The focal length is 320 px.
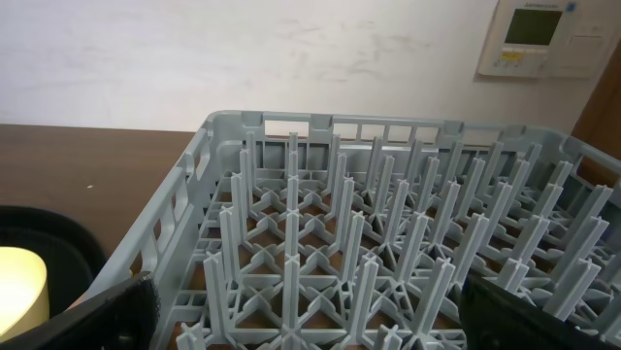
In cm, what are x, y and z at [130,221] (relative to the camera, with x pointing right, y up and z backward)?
(-21.3, -5.7, -37.6)

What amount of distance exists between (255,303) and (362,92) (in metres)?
0.440

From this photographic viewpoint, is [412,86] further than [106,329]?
Yes

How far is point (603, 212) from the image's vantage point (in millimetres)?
362

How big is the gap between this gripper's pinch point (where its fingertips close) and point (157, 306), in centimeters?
4.7

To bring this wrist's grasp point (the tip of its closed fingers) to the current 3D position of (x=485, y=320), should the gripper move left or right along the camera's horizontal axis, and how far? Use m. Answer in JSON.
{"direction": "right", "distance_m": 0.047}

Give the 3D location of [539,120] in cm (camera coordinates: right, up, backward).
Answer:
(46.8, 10.9, -63.1)

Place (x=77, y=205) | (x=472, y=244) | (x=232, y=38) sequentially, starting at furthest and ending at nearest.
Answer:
(x=232, y=38) > (x=77, y=205) > (x=472, y=244)

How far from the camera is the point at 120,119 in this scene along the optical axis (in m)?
0.596

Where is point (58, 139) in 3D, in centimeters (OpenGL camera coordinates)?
(-44.4, 6.1, -55.6)

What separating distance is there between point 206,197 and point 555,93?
2.203 feet

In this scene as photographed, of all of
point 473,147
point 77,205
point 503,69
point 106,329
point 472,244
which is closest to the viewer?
point 106,329

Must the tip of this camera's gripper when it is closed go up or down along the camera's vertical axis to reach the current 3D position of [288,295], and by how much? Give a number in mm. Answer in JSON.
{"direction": "down", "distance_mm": 53}

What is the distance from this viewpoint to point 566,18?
0.539 m

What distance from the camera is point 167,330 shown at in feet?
0.804

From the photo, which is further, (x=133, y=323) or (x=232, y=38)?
(x=232, y=38)

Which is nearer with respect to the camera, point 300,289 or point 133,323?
point 133,323

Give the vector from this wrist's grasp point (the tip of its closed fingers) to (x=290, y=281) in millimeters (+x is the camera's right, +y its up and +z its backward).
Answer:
(-12, -40, -125)

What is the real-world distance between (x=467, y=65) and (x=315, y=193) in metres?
0.394

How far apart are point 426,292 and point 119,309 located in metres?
0.211

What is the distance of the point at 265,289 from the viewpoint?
0.902 feet

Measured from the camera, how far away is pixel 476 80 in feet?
1.922

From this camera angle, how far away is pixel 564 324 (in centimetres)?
6.4

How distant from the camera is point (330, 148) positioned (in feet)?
1.427

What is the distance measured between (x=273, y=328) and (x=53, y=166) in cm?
44.3

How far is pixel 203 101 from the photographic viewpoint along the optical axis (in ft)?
1.915

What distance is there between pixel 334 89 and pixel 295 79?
2.91 inches
